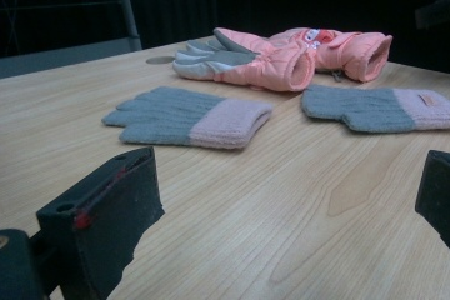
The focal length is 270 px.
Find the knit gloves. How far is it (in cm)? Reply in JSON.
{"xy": [186, 119], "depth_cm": 25.9}
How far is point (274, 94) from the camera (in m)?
0.337
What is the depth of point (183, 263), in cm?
14.5
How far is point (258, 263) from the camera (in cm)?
14.6
